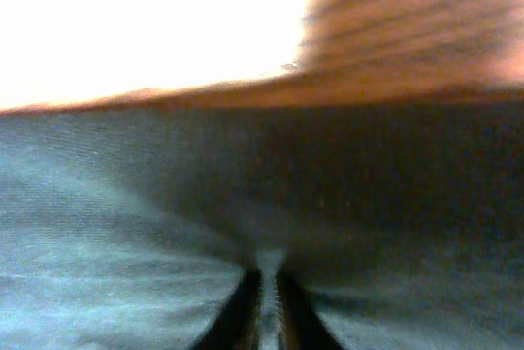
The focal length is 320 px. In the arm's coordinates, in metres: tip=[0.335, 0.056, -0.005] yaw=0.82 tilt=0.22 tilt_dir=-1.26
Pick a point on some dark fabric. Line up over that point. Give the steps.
Dark fabric: at (411, 200)
Going straight down, the gripper lands at: (268, 278)
Gap right in the picture ≈ 0.034 m
Gap up in the picture ≈ 0.035 m
Picture right, in the arm's axes = (cos(yaw), sin(yaw)) = (cos(0.82), sin(0.82)) = (0.682, 0.731)
Picture up, in the arm's axes = (-sin(yaw), cos(yaw)) = (-0.731, 0.682)
Move = gap right × picture right + gap up × picture up = 0.034 × (0.682, 0.731) + 0.035 × (-0.731, 0.682) = (-0.002, 0.049) m
Goal = tip + move = (0.335, 0.056) + (-0.002, 0.049) = (0.333, 0.105) m
Length of the move = √((-0.002)² + 0.049²) = 0.049 m
Lined up before moving (within 0.02 m)? 0.049 ≥ 0.02, so no
